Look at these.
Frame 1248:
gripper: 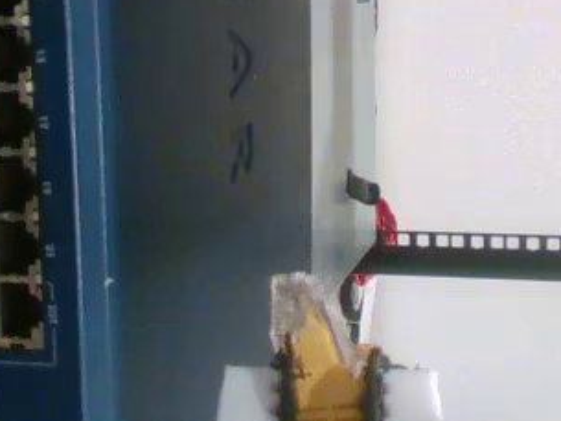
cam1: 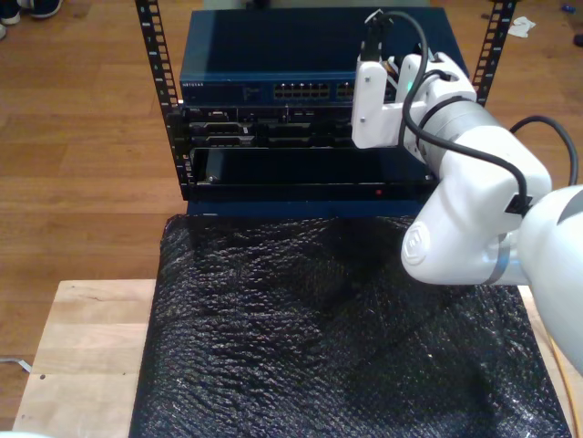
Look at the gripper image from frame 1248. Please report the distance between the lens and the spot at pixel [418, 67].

approximately 2.34 metres

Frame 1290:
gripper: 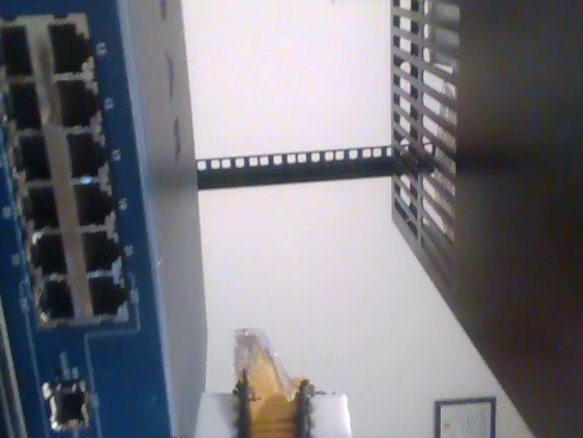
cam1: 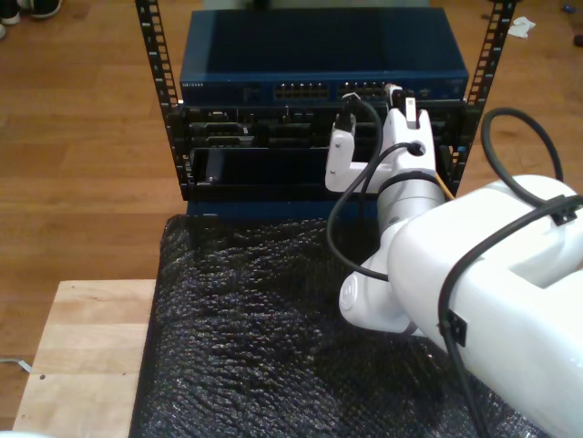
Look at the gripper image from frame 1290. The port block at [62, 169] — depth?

approximately 0.21 metres

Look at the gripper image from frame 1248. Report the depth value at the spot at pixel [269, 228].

approximately 0.39 metres

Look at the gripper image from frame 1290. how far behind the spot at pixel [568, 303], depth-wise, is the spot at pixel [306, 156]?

approximately 0.62 metres

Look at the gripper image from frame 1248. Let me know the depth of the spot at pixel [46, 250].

approximately 0.25 metres

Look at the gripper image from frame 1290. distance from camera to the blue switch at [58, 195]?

approximately 0.21 metres

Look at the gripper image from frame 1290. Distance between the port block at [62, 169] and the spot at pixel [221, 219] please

approximately 2.20 metres

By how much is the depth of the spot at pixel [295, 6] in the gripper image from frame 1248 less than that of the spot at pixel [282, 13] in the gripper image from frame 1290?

1.20 metres

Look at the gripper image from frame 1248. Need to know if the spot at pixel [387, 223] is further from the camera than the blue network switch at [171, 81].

yes

